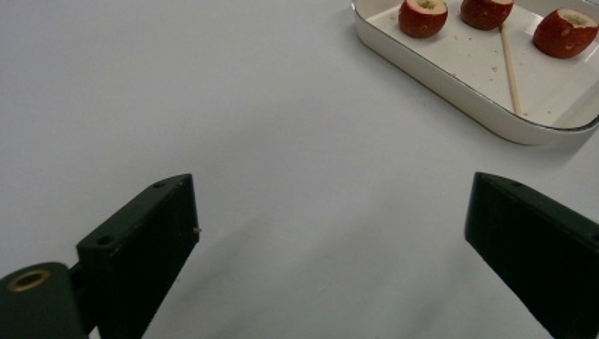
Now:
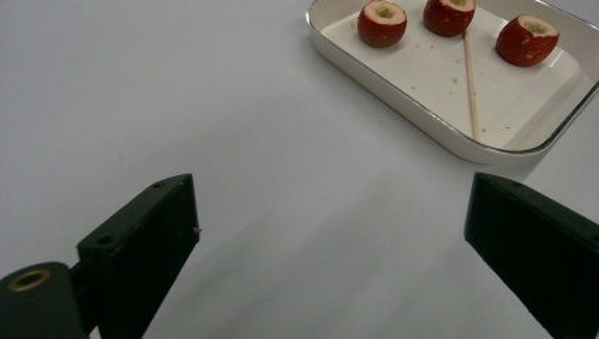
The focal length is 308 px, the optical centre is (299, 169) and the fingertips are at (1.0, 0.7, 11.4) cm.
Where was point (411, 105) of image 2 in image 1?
[457, 85]
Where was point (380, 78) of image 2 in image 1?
[425, 60]
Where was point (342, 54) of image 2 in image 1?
[387, 39]
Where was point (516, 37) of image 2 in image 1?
[555, 28]
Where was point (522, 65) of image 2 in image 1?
[559, 57]
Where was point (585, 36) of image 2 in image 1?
out of view
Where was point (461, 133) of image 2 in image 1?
[508, 111]
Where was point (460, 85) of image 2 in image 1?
[500, 73]
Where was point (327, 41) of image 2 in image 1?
[372, 27]
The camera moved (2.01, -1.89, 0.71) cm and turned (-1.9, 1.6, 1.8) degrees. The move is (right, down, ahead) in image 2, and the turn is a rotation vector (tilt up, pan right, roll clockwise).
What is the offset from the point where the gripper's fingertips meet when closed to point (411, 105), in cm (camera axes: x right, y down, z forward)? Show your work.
In image 1: (457, 85)
Lens distortion: small
Corrected for the turn = (457, 85) rotated by (1.9, -1.6, -1.8) degrees = (445, 70)
Shift in y = 70 − 105 = -35 px
Pixels from centre = 70 − 169 = -99 px
Depth = (focal length × move down − pixels from centre × move ahead) / shift = (308 × (-1.89) − (-99) × 0.71) / (-35) = (-582.12 − (-70.29)) / (-35) = -511.83 / (-35) = 14.6 cm
Right of the camera = (x − centre x) × depth / focal length = (411 − 299) × 14.6 / 308 = 5.3 cm
Down from the camera = (y − centre y) × depth / focal length = (105 − 169) × 14.6 / 308 = -3.0 cm
Offset = (right, down, depth) − fingertips = (5.3, -3.0, 14.6) − (1.0, 0.7, 11.4) = (4.3, -3.7, 3.2) cm
If I closed now, would that point be between the fingertips? no
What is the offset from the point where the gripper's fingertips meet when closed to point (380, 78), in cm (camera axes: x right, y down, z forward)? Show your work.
In image 1: (425, 60)
Lens distortion: small
Corrected for the turn = (425, 60) rotated by (1.9, -1.6, -1.8) degrees = (413, 46)
Shift in x = 413 − 380 = 33 px
Pixels from centre = 413 − 299 = 114 px
Depth = (focal length × move right − pixels from centre × move ahead) / shift = (308 × 2.01 − 114 × 0.71) / 33 = (619.08 − 80.94) / 33 = 538.14 / 33 = 16.3 cm
Right of the camera = (x − centre x) × depth / focal length = (380 − 299) × 16.3 / 308 = 4.3 cm
Down from the camera = (y − centre y) × depth / focal length = (78 − 169) × 16.3 / 308 = -4.8 cm
Offset = (right, down, depth) − fingertips = (4.3, -4.8, 16.3) − (1.0, 0.7, 11.4) = (3.3, -5.5, 4.9) cm
If I closed now, would that point be between the fingertips? no
